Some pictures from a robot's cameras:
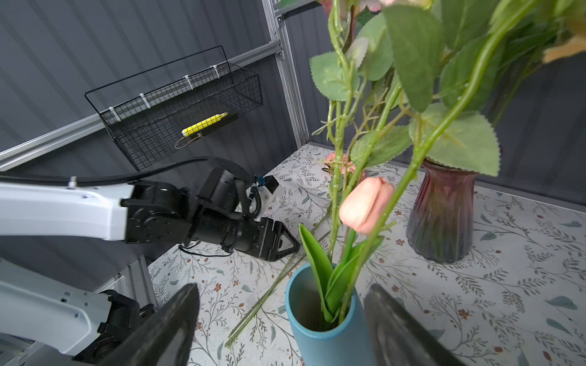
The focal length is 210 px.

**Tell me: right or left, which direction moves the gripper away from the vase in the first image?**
Left

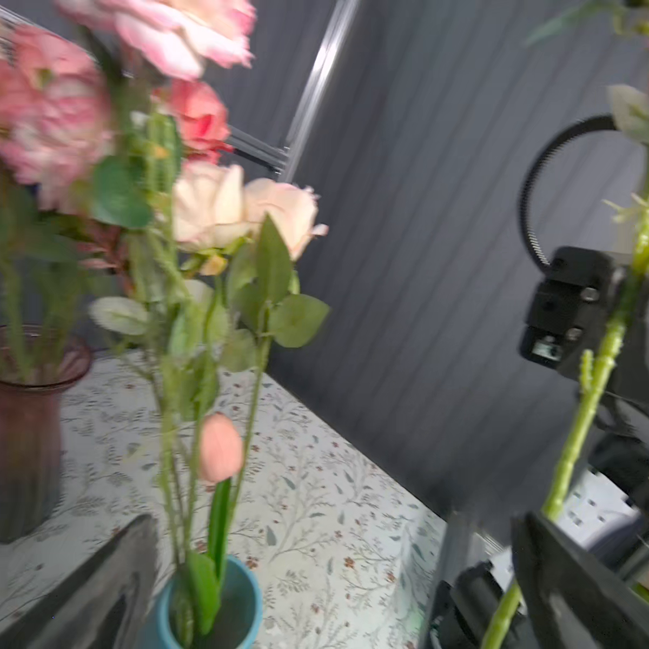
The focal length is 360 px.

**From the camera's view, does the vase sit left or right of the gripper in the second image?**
Left

